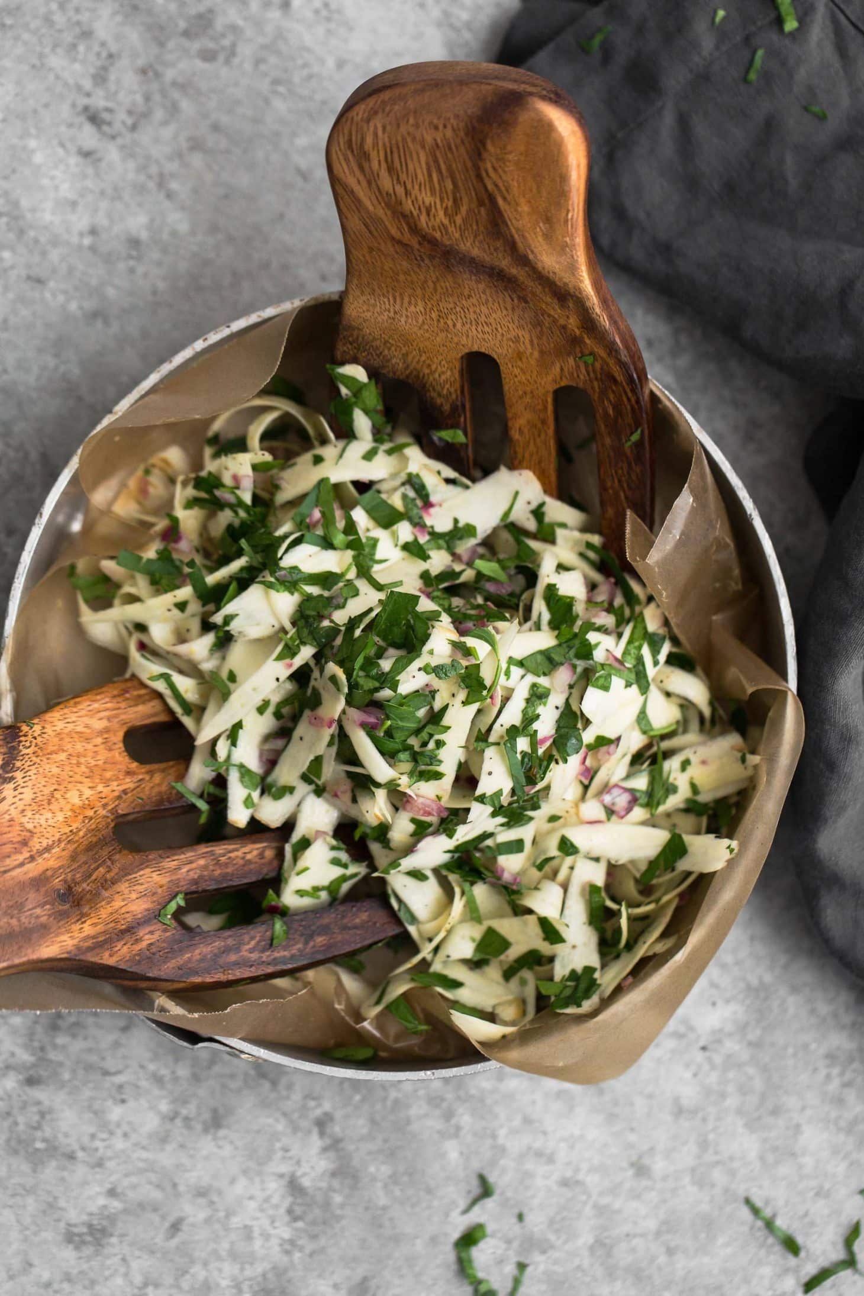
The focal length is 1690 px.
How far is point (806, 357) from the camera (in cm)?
60.5
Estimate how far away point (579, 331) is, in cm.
53.8
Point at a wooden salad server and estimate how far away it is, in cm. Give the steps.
Pixel: (486, 264)
Edges: (393, 70), (622, 556)
Apparent span = sqrt((622 - 393)**2 + (556 - 70)**2) = 537 px
Actual span ~ 17.0 cm
Distance = focal length * actual span / apparent span = 1690 * 17.0 / 537 = 53.5 cm
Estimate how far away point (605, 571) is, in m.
0.58
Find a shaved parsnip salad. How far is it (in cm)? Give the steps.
Pixel: (422, 701)
Edges: (163, 453), (666, 940)
Apparent span = sqrt((666 - 163)**2 + (940 - 453)**2) = 700 px
Actual span ~ 23.0 cm
Distance = focal length * actual span / apparent span = 1690 * 23.0 / 700 = 55.5 cm
